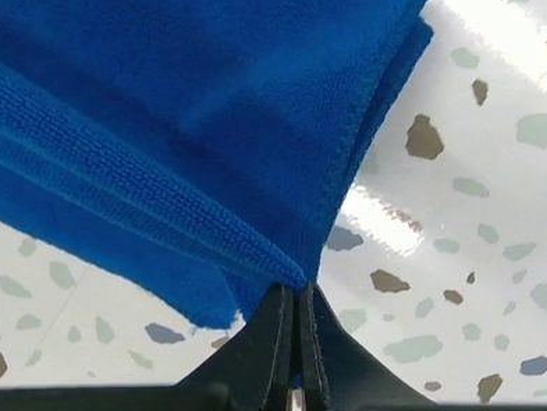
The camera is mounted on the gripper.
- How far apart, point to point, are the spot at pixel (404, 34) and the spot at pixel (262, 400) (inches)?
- The actual distance between the spot at pixel (404, 34) and the spot at pixel (262, 400) is close to 6.5 in.
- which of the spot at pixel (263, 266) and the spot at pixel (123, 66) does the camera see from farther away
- Measured from the camera, the farther of the spot at pixel (263, 266) and the spot at pixel (123, 66) is the spot at pixel (123, 66).
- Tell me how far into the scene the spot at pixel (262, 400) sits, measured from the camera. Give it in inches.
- In this image, the depth of the spot at pixel (262, 400) is roughly 2.8 in.
